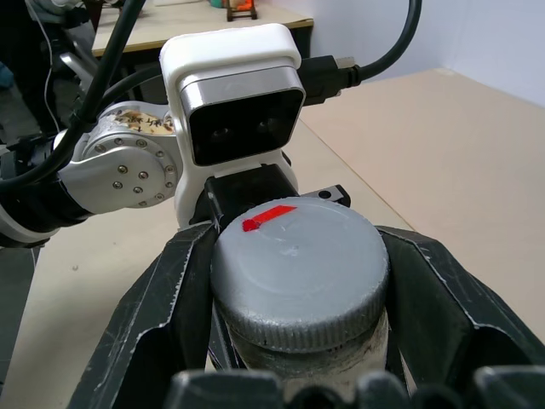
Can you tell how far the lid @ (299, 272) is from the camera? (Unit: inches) Around 3.3 in
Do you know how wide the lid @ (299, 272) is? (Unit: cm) Around 4.4 cm
